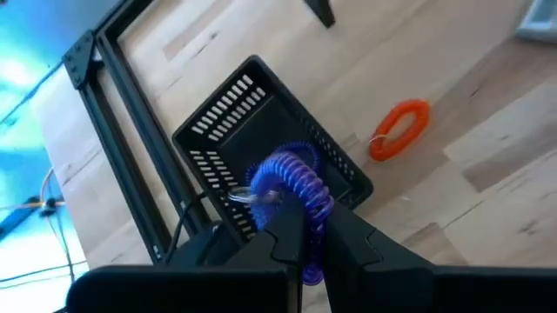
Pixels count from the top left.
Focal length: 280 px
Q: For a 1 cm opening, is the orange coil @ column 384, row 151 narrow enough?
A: No
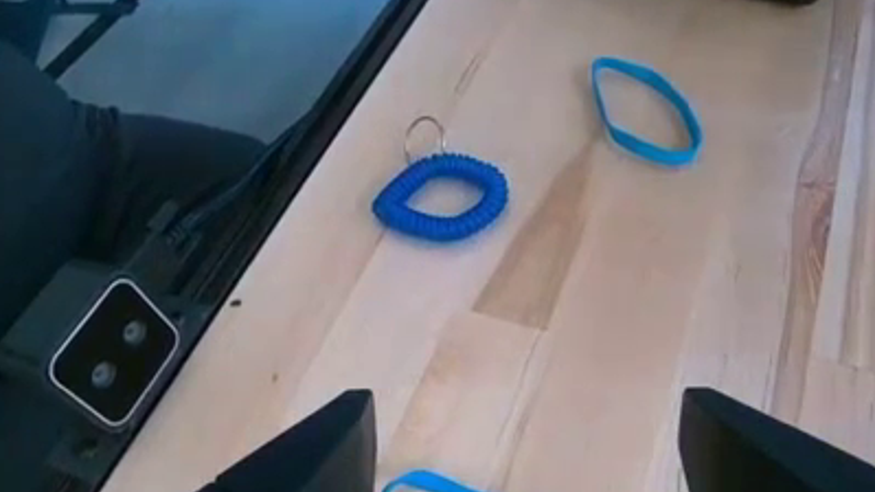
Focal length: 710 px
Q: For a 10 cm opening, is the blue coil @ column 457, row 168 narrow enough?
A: Yes
